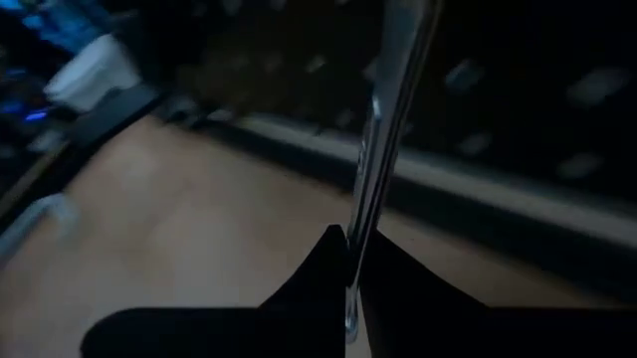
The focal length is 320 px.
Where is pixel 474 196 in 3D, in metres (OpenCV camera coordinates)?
(0.070, 0.007, 0.149)

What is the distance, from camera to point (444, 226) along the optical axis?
0.159m

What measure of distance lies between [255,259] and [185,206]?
0.353 feet

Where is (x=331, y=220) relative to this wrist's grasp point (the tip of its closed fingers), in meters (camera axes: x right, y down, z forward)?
(-0.004, 0.006, 0.098)

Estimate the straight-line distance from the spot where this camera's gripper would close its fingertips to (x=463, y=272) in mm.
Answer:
78

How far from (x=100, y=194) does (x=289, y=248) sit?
29.2 centimetres

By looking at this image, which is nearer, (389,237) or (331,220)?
(389,237)

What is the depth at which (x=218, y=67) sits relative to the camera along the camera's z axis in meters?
0.195

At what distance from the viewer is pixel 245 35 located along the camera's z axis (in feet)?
0.512

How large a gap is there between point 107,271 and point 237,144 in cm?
16.2

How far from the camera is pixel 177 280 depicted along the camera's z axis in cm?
24.0

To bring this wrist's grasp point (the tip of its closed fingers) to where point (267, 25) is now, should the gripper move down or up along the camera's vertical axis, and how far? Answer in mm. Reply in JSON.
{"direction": "up", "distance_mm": 86}

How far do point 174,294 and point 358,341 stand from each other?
0.145 meters

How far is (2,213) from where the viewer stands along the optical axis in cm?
45.1

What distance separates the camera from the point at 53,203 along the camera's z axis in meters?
0.417

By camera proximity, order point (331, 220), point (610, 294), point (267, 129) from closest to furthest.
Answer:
point (610, 294) → point (331, 220) → point (267, 129)

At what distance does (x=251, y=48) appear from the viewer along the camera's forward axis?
6.34 inches

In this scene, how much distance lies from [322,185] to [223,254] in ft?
0.287

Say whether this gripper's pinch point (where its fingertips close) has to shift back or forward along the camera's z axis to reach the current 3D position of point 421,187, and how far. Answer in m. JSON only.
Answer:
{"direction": "forward", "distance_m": 0.059}

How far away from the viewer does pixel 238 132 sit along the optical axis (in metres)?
0.283

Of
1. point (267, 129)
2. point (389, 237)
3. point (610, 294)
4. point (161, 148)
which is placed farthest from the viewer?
point (161, 148)

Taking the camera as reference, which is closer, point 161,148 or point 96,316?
point 96,316

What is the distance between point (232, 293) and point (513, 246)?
0.164m

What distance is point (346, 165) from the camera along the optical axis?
201 mm

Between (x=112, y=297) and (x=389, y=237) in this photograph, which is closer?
(x=389, y=237)

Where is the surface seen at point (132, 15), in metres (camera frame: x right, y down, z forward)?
(-0.116, -0.102, 0.198)

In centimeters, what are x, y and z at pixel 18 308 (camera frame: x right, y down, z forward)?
(-30.0, 12.7, 32.0)
